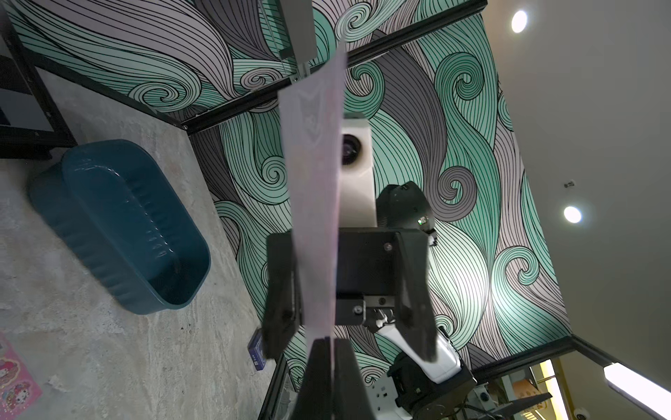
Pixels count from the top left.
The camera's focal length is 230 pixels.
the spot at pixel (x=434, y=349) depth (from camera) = 113mm
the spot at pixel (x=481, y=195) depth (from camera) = 744mm
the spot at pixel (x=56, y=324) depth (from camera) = 262mm
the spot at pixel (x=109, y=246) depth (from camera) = 291mm
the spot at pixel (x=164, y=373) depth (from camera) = 367mm
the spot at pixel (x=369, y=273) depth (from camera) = 191mm
